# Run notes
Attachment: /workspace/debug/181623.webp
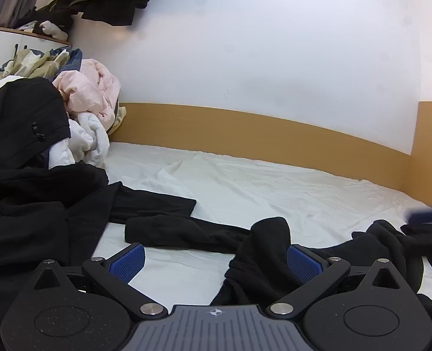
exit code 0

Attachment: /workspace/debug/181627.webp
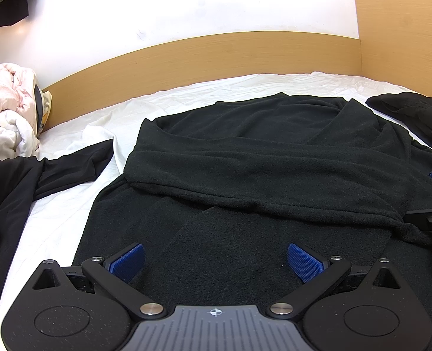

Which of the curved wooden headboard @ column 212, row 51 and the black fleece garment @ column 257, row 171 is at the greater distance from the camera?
curved wooden headboard
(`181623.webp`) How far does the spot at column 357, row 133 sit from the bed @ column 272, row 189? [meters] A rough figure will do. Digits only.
0.64
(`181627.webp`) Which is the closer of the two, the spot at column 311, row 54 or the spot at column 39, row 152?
spot at column 39, row 152
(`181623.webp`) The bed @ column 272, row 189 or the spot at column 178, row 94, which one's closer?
bed @ column 272, row 189
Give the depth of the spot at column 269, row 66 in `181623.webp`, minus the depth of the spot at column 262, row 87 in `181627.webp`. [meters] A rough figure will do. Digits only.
0.26
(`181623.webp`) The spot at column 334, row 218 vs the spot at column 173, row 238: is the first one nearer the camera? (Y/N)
N.
